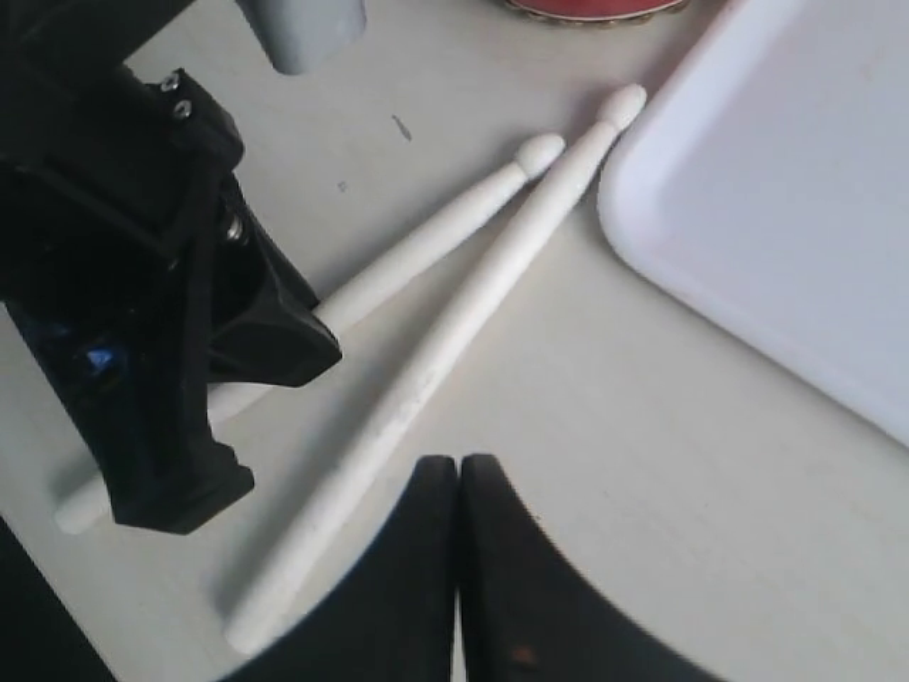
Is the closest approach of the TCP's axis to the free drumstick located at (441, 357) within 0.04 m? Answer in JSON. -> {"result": true}
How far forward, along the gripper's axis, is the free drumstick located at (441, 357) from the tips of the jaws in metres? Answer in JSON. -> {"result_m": 0.124}
